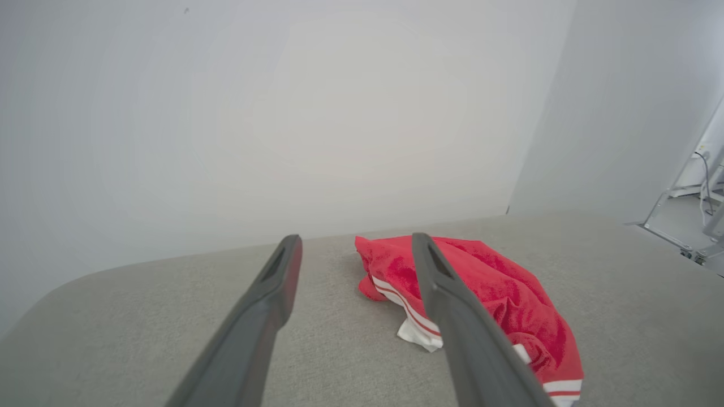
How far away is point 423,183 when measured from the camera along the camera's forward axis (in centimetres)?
69.2

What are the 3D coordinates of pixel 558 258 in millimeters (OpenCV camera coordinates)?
(318, 102, 443)

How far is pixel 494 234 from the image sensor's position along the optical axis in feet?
1.646

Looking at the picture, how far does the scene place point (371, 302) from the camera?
34.3cm

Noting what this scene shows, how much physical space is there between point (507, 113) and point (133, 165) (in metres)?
0.796

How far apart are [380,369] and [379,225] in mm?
439

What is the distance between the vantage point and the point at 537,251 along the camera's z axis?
1.499ft

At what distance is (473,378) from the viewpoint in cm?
5.7

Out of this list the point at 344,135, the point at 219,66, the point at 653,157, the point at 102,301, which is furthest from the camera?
the point at 653,157

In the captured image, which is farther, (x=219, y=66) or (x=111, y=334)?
(x=219, y=66)

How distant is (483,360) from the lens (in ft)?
0.188

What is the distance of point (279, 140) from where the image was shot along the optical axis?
0.525 m

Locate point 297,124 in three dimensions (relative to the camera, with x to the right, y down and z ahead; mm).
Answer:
(-120, -133, 525)

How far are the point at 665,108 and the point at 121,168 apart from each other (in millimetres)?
1568

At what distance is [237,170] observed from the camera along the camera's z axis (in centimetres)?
52.3

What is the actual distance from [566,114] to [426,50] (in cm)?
49.8

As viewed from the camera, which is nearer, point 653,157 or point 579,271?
point 579,271

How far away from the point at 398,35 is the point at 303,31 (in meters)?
0.177

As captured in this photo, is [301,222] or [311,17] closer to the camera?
[311,17]

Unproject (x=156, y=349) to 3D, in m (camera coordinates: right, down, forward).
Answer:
(-0.216, 0.162, 0.283)

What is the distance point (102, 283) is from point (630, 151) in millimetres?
1473

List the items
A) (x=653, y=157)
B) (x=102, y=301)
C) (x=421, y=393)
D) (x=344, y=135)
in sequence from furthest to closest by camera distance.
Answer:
(x=653, y=157) > (x=344, y=135) > (x=102, y=301) > (x=421, y=393)

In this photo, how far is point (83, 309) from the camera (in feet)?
1.090
